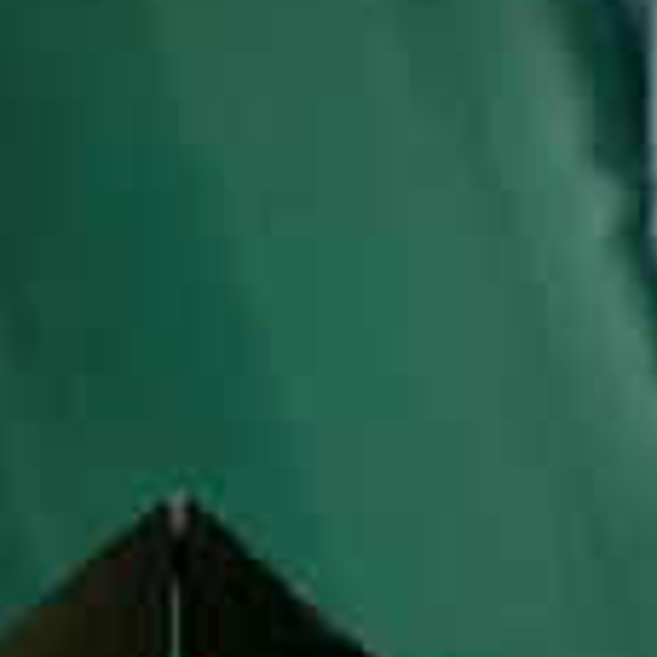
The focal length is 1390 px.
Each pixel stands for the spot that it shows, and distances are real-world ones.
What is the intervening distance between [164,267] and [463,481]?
0.385ft

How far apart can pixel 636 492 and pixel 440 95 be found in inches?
5.72

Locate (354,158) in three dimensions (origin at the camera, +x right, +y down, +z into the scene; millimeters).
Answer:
(8, -54, 443)

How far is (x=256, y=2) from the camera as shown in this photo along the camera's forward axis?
17.19 inches

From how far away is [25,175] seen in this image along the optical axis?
1.312ft

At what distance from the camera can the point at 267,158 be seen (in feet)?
1.417

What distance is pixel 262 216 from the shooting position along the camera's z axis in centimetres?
42.9

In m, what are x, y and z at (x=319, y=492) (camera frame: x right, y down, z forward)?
(-0.003, 0.050, 0.425)

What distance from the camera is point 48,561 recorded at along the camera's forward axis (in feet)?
1.274

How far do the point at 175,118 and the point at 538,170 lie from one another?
4.88 inches

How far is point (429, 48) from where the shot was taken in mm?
457

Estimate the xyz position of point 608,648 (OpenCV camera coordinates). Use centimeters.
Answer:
(9.0, 10.3, 45.7)

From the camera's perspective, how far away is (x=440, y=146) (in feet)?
1.490

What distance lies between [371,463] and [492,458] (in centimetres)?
4.2

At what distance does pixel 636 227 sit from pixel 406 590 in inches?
5.76

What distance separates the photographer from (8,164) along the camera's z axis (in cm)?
39.8

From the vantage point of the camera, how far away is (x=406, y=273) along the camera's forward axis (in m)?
0.444

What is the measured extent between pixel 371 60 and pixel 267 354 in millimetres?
103
